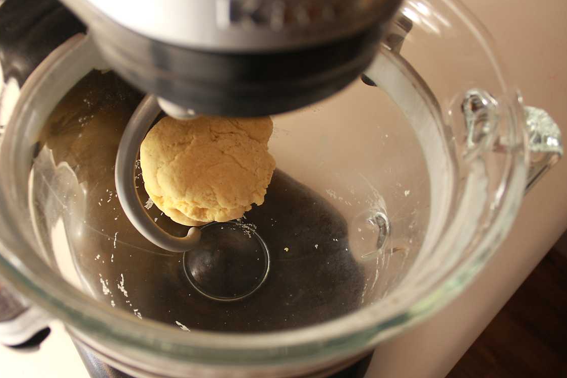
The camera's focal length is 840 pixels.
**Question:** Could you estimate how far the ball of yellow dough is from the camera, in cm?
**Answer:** 50

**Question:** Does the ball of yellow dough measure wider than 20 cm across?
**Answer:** No

